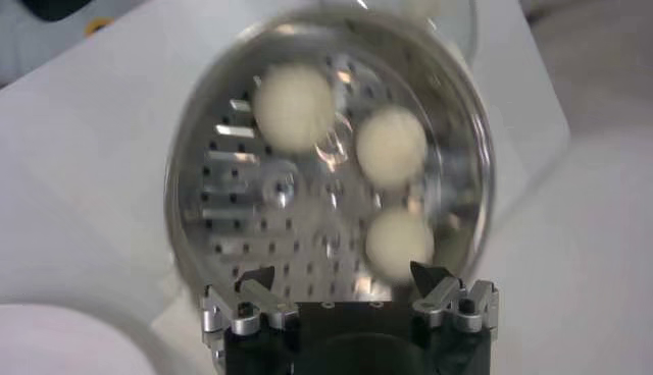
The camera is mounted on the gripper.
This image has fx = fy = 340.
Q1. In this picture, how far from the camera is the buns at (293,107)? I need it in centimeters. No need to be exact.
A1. Approx. 28 cm

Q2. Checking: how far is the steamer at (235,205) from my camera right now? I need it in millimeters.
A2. Approx. 308 mm

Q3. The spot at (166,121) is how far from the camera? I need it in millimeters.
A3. Approx. 411 mm

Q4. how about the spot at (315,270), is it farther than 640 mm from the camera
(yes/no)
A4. No

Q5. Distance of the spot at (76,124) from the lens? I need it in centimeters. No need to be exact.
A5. Approx. 38 cm

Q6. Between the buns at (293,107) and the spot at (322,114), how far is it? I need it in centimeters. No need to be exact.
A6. Approx. 3 cm

